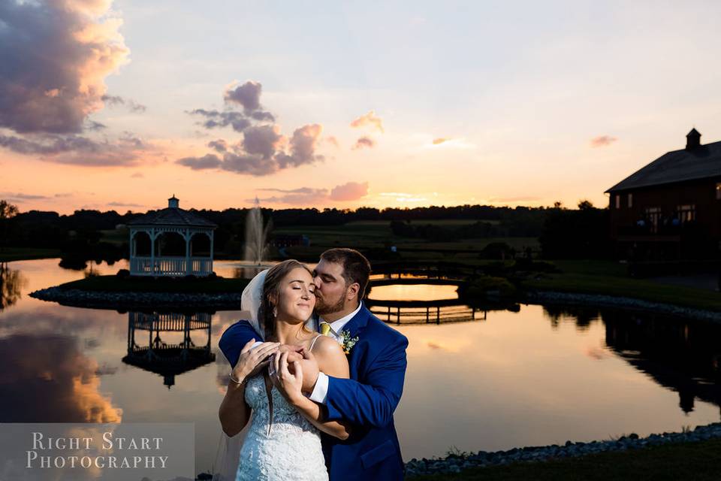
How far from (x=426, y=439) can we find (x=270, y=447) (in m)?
7.26

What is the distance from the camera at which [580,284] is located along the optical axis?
32.0m

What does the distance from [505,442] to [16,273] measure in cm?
4354

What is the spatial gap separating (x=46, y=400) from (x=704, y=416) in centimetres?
1246

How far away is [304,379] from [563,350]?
643 inches

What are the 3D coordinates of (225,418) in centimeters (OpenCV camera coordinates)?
(-69, 91, 300)

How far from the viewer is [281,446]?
285 cm

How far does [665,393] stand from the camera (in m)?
12.6

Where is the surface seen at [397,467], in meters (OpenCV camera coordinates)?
(0.20, 1.20, 3.11)

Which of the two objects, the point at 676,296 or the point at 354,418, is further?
the point at 676,296

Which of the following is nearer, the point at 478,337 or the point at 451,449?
the point at 451,449

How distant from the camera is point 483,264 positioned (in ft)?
152

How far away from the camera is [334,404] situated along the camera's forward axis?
2.66 metres

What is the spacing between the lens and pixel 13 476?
7.37 m

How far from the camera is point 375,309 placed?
2653 cm

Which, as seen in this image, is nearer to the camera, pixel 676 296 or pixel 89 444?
pixel 89 444

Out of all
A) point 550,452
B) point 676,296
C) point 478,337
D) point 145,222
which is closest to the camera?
point 550,452

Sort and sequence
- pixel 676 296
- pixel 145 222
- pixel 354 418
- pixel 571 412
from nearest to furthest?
pixel 354 418, pixel 571 412, pixel 676 296, pixel 145 222

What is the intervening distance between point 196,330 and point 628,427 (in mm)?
14555

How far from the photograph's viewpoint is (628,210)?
155 ft

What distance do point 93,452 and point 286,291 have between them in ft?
23.3

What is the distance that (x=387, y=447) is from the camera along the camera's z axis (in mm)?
3045

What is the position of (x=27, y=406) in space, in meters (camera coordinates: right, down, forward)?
(-6.17, 3.07, 10.83)
